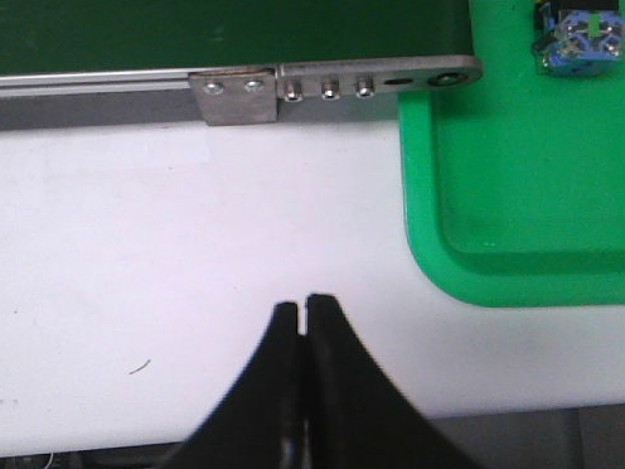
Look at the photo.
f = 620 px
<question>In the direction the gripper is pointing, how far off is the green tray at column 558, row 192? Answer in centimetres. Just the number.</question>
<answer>18.2</answer>
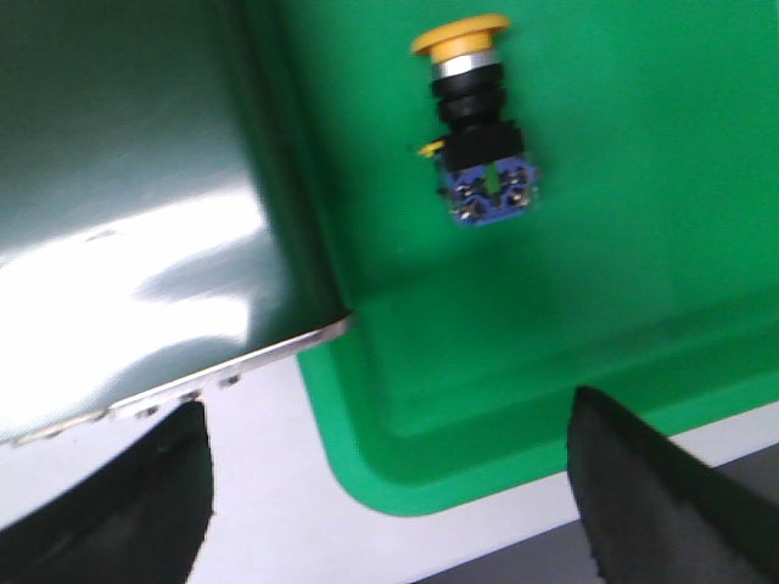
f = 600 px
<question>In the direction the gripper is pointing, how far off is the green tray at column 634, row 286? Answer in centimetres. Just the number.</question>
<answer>15.8</answer>
